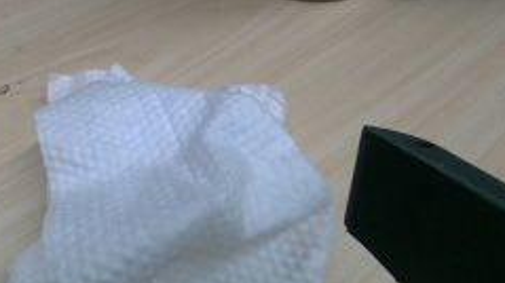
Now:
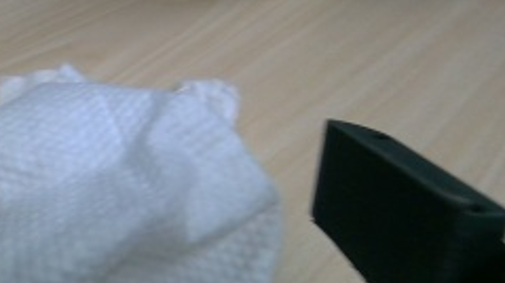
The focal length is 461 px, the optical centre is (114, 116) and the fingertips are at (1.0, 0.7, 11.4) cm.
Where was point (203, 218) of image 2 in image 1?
[258, 215]
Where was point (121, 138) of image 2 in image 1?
[175, 135]
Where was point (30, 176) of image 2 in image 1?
[86, 168]
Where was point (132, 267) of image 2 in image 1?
[183, 262]
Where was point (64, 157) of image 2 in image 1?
[119, 151]
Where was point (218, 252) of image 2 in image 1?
[269, 251]
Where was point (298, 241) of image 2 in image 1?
[347, 246]
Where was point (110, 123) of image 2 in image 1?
[165, 120]
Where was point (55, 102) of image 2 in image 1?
[110, 99]
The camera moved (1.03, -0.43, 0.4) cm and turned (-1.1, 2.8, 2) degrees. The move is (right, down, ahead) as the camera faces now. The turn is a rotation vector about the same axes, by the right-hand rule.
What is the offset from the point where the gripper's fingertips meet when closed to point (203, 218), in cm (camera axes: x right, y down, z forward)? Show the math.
Same point in image 1: (258, 215)
Lens distortion: small
With the camera's turn undone = (258, 215) rotated by (1.1, -2.8, -2) degrees = (236, 200)
Shift in x = 236 − 203 = 33 px
Pixels from centre = 236 − 114 = 122 px
Depth = (focal length × move right − pixels from centre × move ahead) ÷ shift = (461 × 1.03 − 122 × 0.4) ÷ 33 = (474.83 − 48.8) ÷ 33 = 426.03 ÷ 33 = 12.9 cm
Right of the camera = (x − centre x) × depth ÷ focal length = (203 − 114) × 12.9 ÷ 461 = 2.5 cm
Down from the camera = (y − centre y) × depth ÷ focal length = (218 − 116) × 12.9 ÷ 461 = 2.9 cm
Offset = (right, down, depth) − fingertips = (2.5, 2.9, 12.9) − (1.0, 0.7, 11.4) = (1.5, 2.2, 1.5) cm
Between the fingers? no
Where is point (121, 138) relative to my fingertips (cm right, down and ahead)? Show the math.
Same point in image 1: (175, 135)
Lens distortion: small
With the camera's turn undone = (175, 135) rotated by (1.1, -2.8, -2) degrees = (153, 124)
Shift in x = 153 − 121 = 32 px
Pixels from centre = 153 − 114 = 39 px
Depth = (focal length × move right − pixels from centre × move ahead) ÷ shift = (461 × 1.03 − 39 × 0.4) ÷ 32 = (474.83 − 15.6) ÷ 32 = 459.23 ÷ 32 = 14.4 cm
Right of the camera = (x − centre x) × depth ÷ focal length = (121 − 114) × 14.4 ÷ 461 = 0.2 cm
Down from the camera = (y − centre y) × depth ÷ focal length = (138 − 116) × 14.4 ÷ 461 = 0.7 cm
Offset = (right, down, depth) − fingertips = (0.2, 0.7, 14.4) − (1.0, 0.7, 11.4) = (-0.8, 0.0, 3.0) cm
Between the fingers? no
